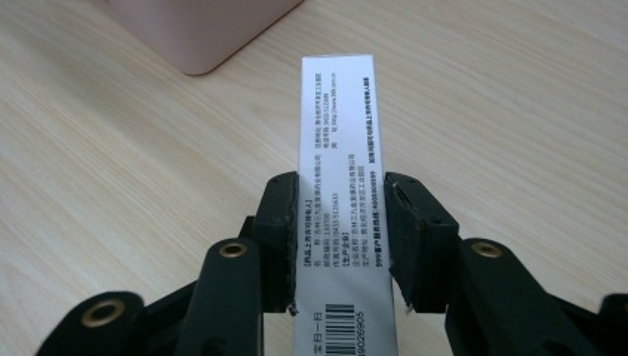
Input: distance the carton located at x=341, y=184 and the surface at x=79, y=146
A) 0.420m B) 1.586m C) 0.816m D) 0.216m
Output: D
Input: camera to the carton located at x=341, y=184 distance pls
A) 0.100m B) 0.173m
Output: A
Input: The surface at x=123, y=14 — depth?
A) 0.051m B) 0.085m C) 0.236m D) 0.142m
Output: C
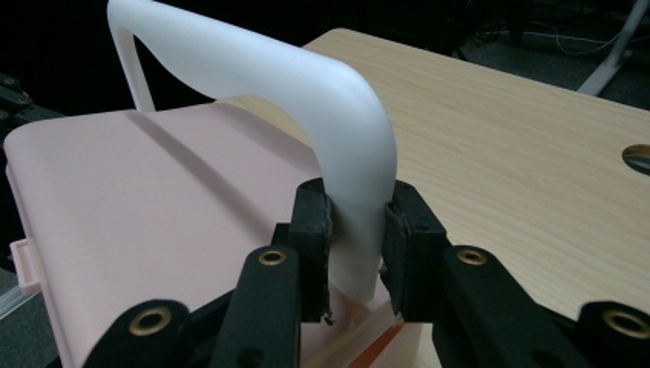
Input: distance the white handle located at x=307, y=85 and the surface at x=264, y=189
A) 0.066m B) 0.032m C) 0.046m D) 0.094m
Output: D
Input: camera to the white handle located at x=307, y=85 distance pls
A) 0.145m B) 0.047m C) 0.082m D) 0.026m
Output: C
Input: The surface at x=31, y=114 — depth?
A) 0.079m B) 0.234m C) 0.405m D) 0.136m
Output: B
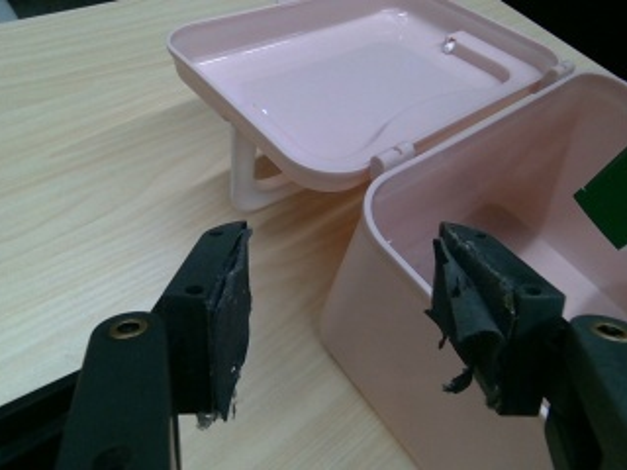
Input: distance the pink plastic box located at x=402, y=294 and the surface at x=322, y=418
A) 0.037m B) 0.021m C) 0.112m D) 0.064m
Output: C
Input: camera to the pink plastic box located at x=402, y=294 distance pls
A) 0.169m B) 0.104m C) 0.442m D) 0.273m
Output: A
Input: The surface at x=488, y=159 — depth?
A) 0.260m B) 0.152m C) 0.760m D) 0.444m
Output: A
